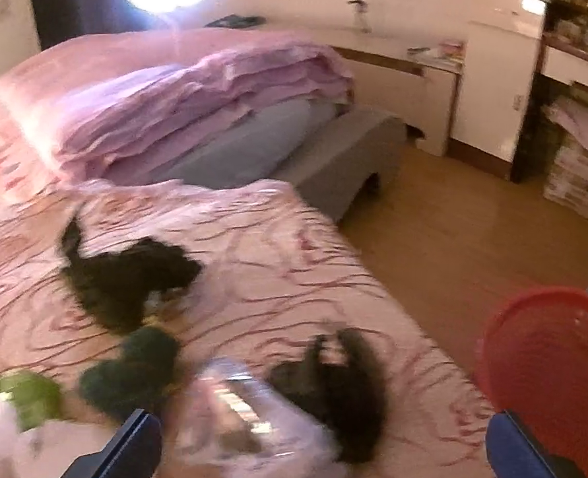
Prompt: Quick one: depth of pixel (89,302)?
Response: 22.2 cm

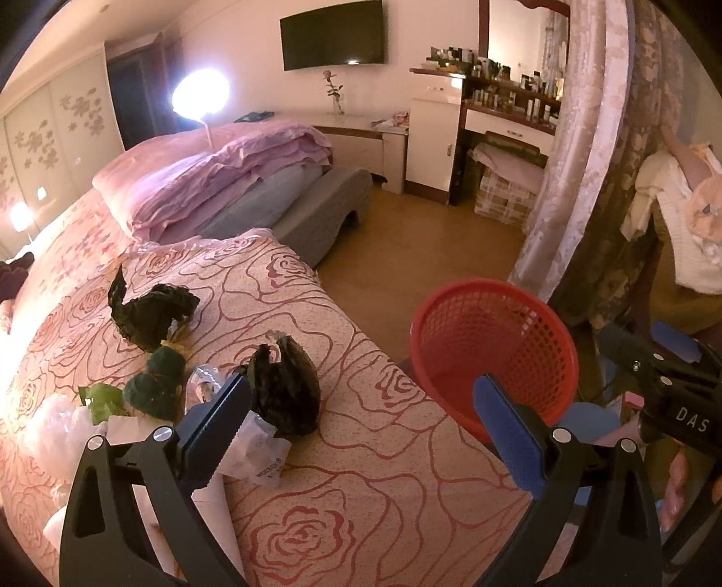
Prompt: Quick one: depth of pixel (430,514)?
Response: 13.6 cm

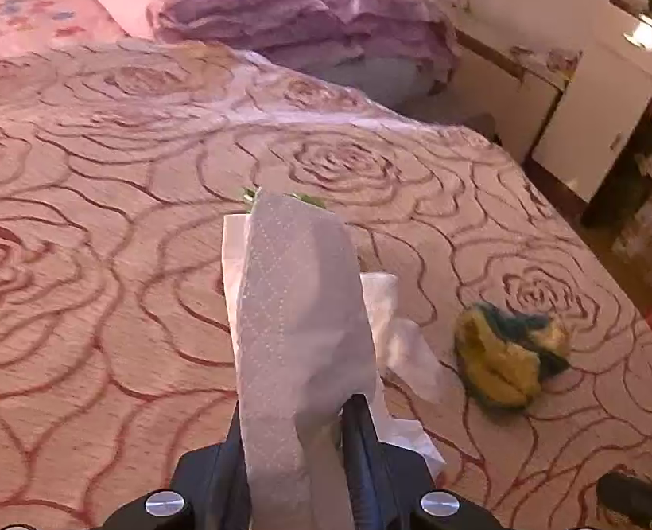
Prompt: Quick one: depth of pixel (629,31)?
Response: 124.1 cm

